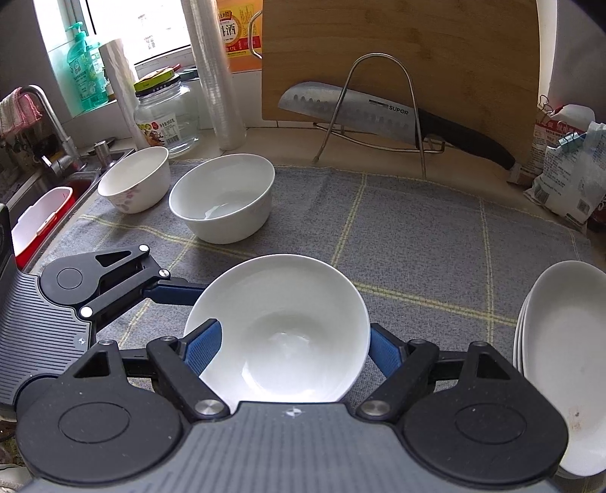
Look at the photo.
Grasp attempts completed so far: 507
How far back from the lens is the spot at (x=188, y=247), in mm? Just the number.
286
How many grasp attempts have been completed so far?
A total of 507 grasp attempts have been completed so far.
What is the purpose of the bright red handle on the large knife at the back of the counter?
The handle of the large knife is black rather than red, and it serves as the grip.
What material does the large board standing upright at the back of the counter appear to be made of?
The upright board appears to be made of wood or bamboo.
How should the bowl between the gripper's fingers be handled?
It should be held with gentle, even pressure and set down softly, as it may chip or break if squeezed or dropped.
